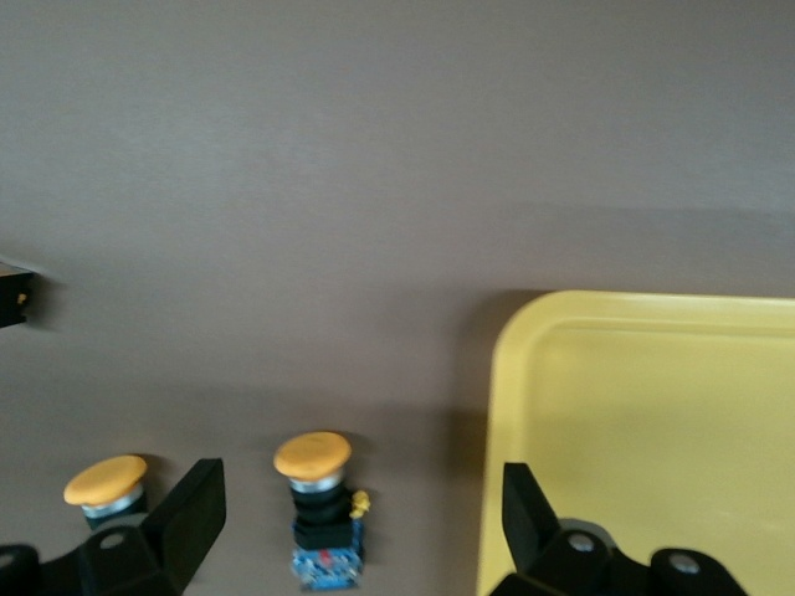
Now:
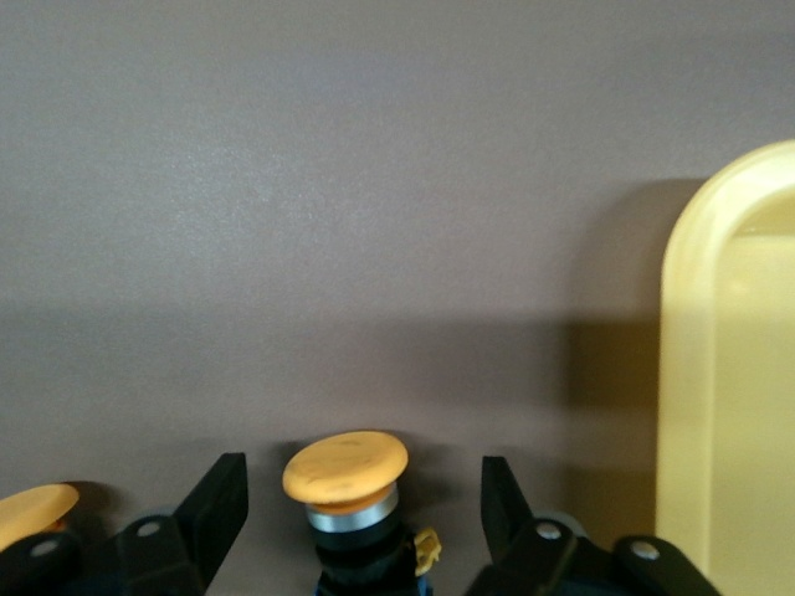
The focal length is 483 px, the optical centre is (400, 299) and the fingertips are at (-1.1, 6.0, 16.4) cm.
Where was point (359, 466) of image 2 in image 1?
[320, 456]
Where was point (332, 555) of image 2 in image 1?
[303, 505]
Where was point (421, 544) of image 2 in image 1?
[355, 499]
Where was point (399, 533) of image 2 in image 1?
[343, 493]
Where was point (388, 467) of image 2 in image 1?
[338, 458]
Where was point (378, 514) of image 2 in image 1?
[331, 484]
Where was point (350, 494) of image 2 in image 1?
[314, 472]
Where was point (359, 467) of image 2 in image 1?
[320, 457]
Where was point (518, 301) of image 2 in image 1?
[419, 374]
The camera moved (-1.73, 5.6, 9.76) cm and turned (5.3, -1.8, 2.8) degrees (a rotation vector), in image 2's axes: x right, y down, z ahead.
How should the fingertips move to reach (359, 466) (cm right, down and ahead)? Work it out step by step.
Same point in image 1: (320, 456)
Lens distortion: small
Corrected for the turn = (320, 456) rotated by (-5.3, 1.8, -2.8) degrees = (342, 510)
Shift in y = 510 - 466 = 44 px
Pixels from centre = 510 - 299 = 211 px
Depth = (focal length × move down - pixels from centre × move ahead) / shift = (483 × 5.6 - 211 × 9.76) / 44 = (2704.8 - 2059.36) / 44 = 645.44 / 44 = 14.7 cm
Right of the camera = (x - centre x) × depth / focal length = (359 - 400) × 14.7 / 483 = -1.2 cm
Down from the camera = (y - centre y) × depth / focal length = (466 - 299) × 14.7 / 483 = 5.1 cm
From the fingertips = (right, down, depth) - fingertips = (-1.2, 5.1, 14.7) - (-1.1, 6.0, 16.4) = (-0.1, -0.9, -1.7) cm
Between the fingers? maybe
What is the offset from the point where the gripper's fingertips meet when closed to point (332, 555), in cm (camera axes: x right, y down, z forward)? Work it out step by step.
Same point in image 1: (303, 505)
Lens distortion: small
Corrected for the turn = (303, 505) rotated by (-5.3, 1.8, -2.8) degrees = (326, 563)
Shift in y = 563 - 555 = 8 px, too small to triangulate
Depth by eye ≈ 14.5 cm
Right of the camera = (x - centre x) × depth / focal length = (332 - 400) × 14.5 / 483 = -2.0 cm
Down from the camera = (y - centre y) × depth / focal length = (555 - 299) × 14.5 / 483 = 7.7 cm
From the fingertips = (right, down, depth) - fingertips = (-2.0, 7.7, 14.5) - (-1.1, 6.0, 16.4) = (-0.9, 1.7, -1.9) cm
Between the fingers? maybe
